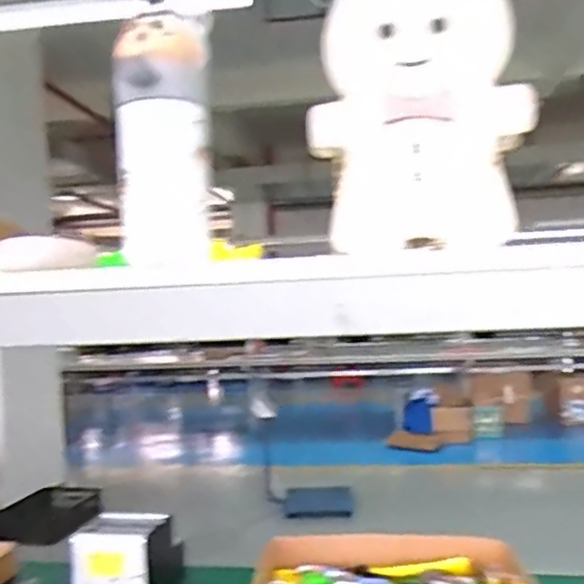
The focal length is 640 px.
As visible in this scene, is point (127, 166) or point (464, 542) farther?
point (464, 542)

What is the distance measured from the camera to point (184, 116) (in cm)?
49.6

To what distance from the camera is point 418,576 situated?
1.022 meters

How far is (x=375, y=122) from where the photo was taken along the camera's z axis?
1.544ft

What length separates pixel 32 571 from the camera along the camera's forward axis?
112.1 cm

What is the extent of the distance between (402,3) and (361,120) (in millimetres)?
83

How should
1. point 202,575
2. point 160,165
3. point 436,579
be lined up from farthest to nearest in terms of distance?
point 202,575, point 436,579, point 160,165

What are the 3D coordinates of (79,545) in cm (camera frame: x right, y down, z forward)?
(-32.4, 38.6, 95.4)

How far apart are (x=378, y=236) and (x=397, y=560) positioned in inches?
31.01

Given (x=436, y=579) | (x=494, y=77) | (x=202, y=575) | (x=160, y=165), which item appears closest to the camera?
(x=494, y=77)

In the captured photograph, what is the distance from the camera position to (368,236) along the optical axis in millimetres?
466

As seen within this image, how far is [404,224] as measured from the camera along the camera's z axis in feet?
1.517

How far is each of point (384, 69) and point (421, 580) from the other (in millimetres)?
840

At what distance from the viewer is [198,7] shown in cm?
132.3

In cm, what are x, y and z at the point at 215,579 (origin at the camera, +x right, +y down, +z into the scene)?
(-14.2, 53.4, 116.6)

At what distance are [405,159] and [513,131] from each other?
76 millimetres

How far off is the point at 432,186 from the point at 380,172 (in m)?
0.038

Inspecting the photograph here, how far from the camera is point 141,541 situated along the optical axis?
0.970 meters

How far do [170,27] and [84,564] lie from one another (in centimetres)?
78.4

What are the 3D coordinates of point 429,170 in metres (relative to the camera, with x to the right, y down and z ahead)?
(0.099, -0.088, 0.464)

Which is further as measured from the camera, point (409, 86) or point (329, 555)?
point (329, 555)

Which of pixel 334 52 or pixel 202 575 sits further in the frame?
pixel 202 575

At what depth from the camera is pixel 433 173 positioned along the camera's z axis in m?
0.464
